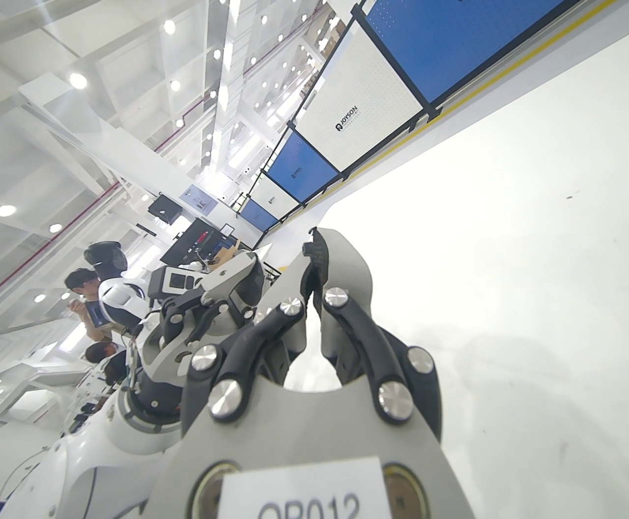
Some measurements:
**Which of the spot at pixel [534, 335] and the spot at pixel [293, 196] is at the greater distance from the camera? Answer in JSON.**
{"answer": "spot at pixel [293, 196]"}

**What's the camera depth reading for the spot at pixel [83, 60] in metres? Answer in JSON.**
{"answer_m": 3.945}

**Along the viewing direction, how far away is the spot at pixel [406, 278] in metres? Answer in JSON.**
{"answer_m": 0.270}

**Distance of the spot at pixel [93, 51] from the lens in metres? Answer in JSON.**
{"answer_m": 3.969}

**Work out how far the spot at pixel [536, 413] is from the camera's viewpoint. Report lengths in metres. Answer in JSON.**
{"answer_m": 0.128}

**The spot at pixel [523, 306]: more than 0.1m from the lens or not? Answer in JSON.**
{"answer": true}

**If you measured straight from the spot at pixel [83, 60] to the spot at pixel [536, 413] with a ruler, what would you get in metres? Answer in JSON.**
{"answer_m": 6.827}

